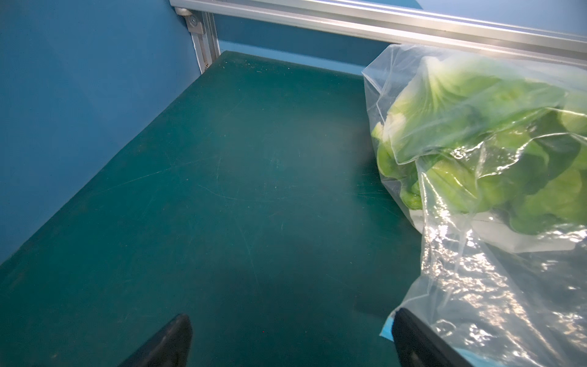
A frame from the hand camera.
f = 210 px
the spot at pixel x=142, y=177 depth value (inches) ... 8.1
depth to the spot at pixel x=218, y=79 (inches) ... 12.3
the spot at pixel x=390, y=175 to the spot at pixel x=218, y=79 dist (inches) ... 11.0
